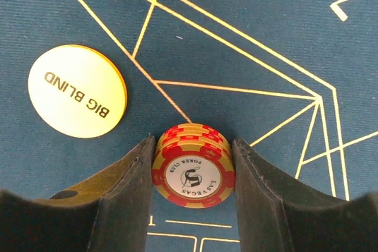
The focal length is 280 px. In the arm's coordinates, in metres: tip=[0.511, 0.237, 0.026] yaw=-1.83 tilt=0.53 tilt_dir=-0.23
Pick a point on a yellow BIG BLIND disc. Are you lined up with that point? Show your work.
Yellow BIG BLIND disc: pixel (77, 91)
Where the gripper would land: (194, 143)
Gap right in the image: about -0.057 m
Gap up in the image: about 0.030 m
Image right, in the arm's axes = (cos(yaw), sin(yaw)) = (cos(-1.83), sin(-1.83)) = (-0.256, -0.967)
Image up, in the arm's axes = (-sin(yaw), cos(yaw)) = (0.967, -0.256)
Move = gap right * image right + gap up * image up = -0.057 * (-0.256, -0.967) + 0.030 * (0.967, -0.256) = (0.044, 0.047) m
Goal = tip + move = (0.511, 0.237) + (0.044, 0.047) = (0.555, 0.284) m
Length of the move = sqrt(0.044^2 + 0.047^2) = 0.064 m
Lined up (within 0.02 m)? 0.064 >= 0.02, so no
